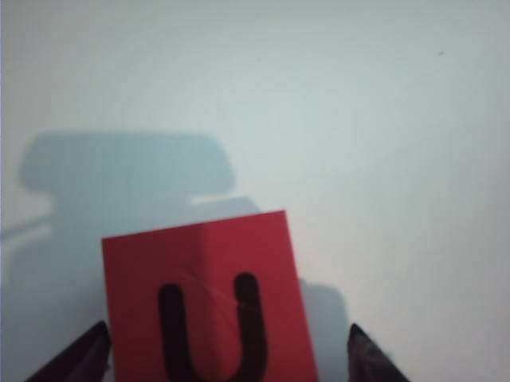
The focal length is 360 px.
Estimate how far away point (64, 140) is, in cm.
15.3
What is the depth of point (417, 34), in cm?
16.9
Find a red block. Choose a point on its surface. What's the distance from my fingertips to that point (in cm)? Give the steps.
Where the fingertips would meet: pixel (226, 336), depth ≈ 9.5 cm
Red block: pixel (205, 304), depth ≈ 9.6 cm
Forward = object depth - fingertip depth = 9.6 - 9.5 = 0.1 cm
Right of the fingertips ≈ -0.6 cm
Down from the fingertips ≈ -0.8 cm
Straight-line distance = √(forward² + right² + down²) = √(0.1² + (-0.6)² + (-0.8)²) = 1.0 cm
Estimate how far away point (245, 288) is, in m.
0.097
